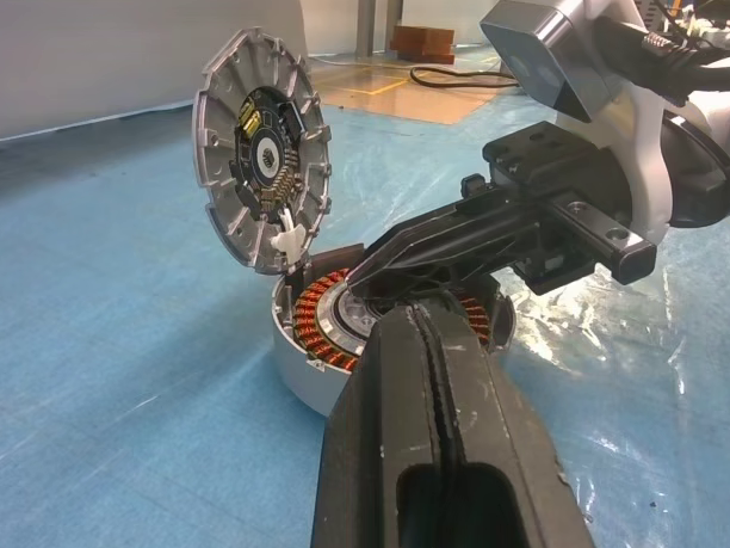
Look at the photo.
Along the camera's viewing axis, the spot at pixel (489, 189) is 18.6 cm out.
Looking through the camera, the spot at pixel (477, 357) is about 7.6 cm away.
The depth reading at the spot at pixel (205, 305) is 23.7 cm.
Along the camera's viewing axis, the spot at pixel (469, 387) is 7.0 cm out.
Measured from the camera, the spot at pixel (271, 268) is 18.0 cm away.
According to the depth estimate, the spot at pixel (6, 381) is 18.8 cm from the camera.
